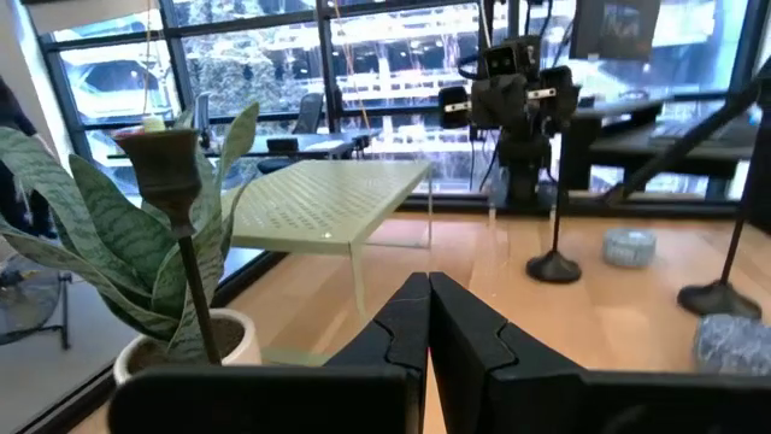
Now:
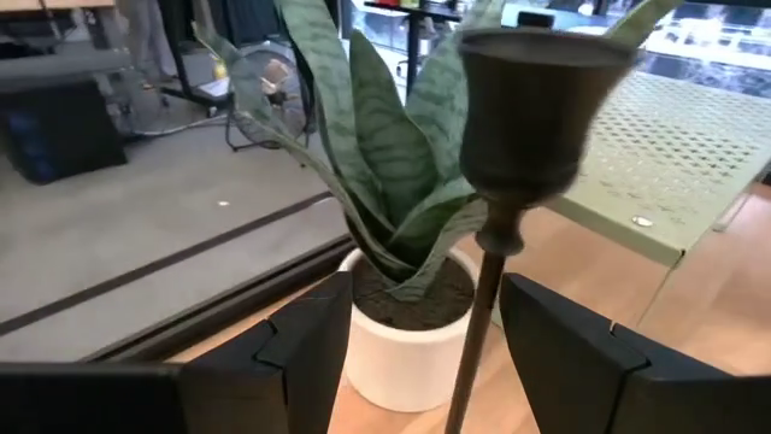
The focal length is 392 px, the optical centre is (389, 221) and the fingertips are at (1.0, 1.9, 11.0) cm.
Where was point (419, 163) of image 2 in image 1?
[157, 237]
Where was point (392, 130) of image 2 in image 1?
[126, 218]
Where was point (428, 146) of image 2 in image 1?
[159, 223]
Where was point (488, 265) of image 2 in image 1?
[187, 247]
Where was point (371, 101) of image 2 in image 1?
[101, 202]
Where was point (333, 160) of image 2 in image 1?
[81, 257]
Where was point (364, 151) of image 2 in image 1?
[108, 244]
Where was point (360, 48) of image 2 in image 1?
[78, 166]
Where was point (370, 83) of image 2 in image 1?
[95, 189]
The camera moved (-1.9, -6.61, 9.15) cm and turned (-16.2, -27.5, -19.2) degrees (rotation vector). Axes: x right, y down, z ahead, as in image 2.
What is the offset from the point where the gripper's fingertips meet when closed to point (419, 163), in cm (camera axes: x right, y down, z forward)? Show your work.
In image 1: (157, 237)
Lens distortion: small
Without the rotation = (157, 237) rotated by (16.2, 27.5, 19.2) degrees = (385, 89)
Shift in y = 89 − 163 = -74 px
Pixels from centre = 89 − 221 = -132 px
Depth = (focal length × move down − pixels from centre × move ahead) / shift = (392 × (-6.61) − (-132) × 9.15) / (-74) = (-2591.12 − (-1207.8)) / (-74) = -1383.32 / (-74) = 18.7 cm
Right of the camera = (x − centre x) × depth / focal length = (419 − 389) × 18.7 / 392 = 1.4 cm
Down from the camera = (y − centre y) × depth / focal length = (163 − 221) × 18.7 / 392 = -2.8 cm
From the fingertips = (right, down, depth) − fingertips = (1.4, -2.8, 18.7) − (1.0, 1.9, 11.0) = (0.4, -4.7, 7.7) cm
Between the fingers? no
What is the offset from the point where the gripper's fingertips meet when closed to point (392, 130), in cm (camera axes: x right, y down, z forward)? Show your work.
In image 1: (126, 218)
Lens distortion: small
Without the rotation = (126, 218) rotated by (16.2, 27.5, 19.2) degrees = (366, 65)
Shift in y = 65 − 130 = -65 px
Pixels from centre = 65 − 221 = -156 px
Depth = (focal length × move down − pixels from centre × move ahead) / shift = (392 × (-6.61) − (-156) × 9.15) / (-65) = (-2591.12 − (-1427.4)) / (-65) = -1163.72 / (-65) = 17.9 cm
Right of the camera = (x − centre x) × depth / focal length = (392 − 389) × 17.9 / 392 = 0.1 cm
Down from the camera = (y − centre y) × depth / focal length = (130 − 221) × 17.9 / 392 = -4.2 cm
From the fingertips = (right, down, depth) − fingertips = (0.1, -4.2, 17.9) − (1.0, 1.9, 11.0) = (-0.9, -6.1, 6.9) cm
Between the fingers? no
